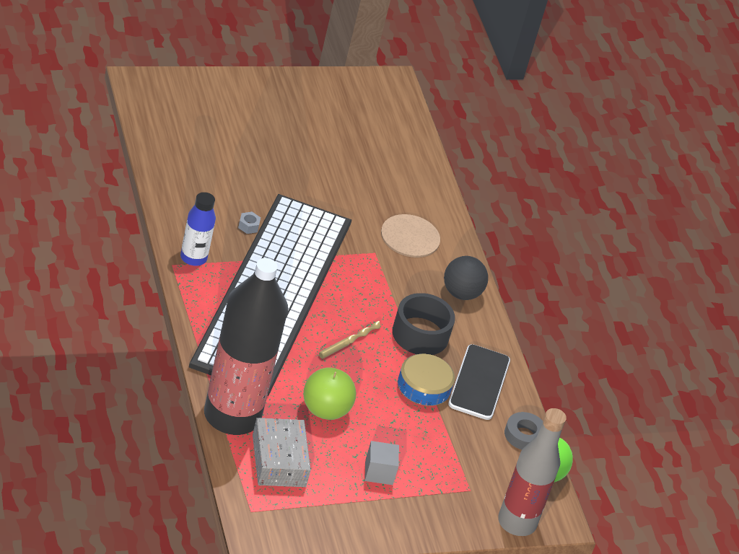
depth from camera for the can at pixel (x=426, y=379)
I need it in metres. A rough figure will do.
Approximately 3.7 metres
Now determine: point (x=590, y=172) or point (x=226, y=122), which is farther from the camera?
Point (x=590, y=172)
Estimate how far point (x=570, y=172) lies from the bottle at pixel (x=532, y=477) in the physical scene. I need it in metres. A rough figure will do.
Approximately 2.0 metres
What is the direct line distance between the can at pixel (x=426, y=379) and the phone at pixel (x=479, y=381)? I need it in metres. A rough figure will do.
Approximately 0.1 metres
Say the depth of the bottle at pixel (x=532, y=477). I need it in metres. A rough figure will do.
Approximately 3.4 metres
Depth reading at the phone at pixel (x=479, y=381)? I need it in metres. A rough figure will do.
Approximately 3.7 metres
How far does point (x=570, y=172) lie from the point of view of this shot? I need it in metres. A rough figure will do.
Approximately 5.4 metres
